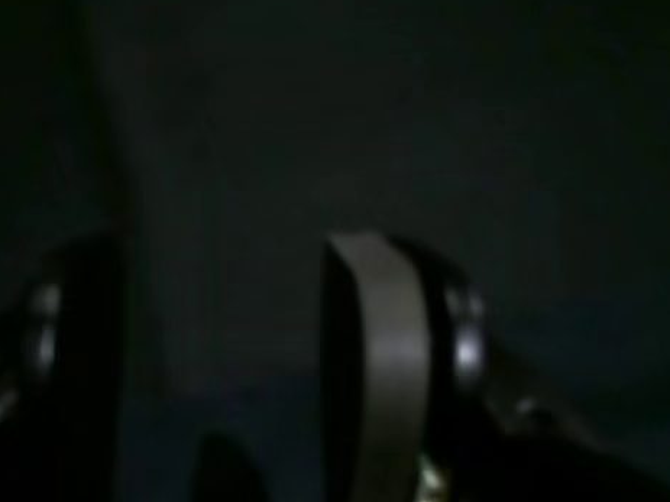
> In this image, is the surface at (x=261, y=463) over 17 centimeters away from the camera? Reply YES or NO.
YES
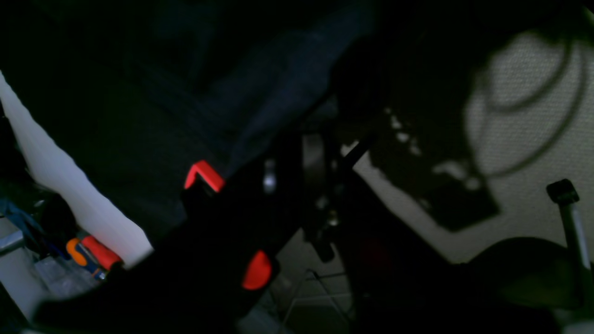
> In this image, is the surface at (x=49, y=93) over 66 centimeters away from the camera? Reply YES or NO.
NO
